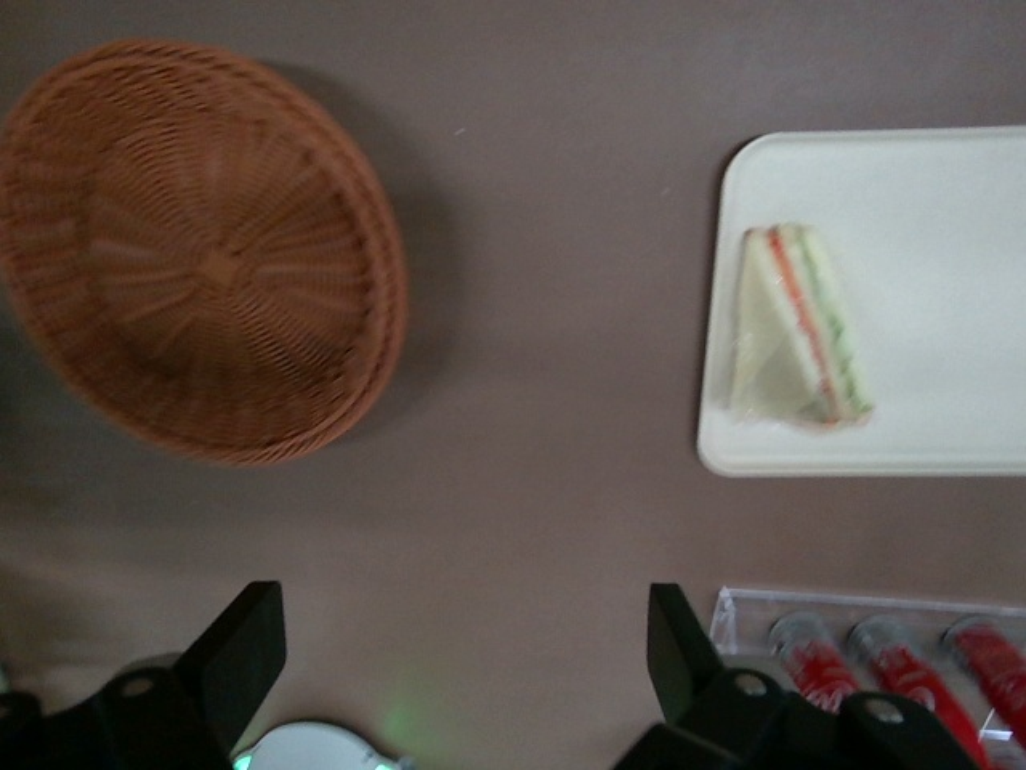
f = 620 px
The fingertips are 341 mm off the table.
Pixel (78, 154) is 24 mm above the table.
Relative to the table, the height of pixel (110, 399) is 46 mm.
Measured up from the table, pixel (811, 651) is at 45 mm.
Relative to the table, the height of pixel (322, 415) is 46 mm.
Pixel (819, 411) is 105 mm above the table.
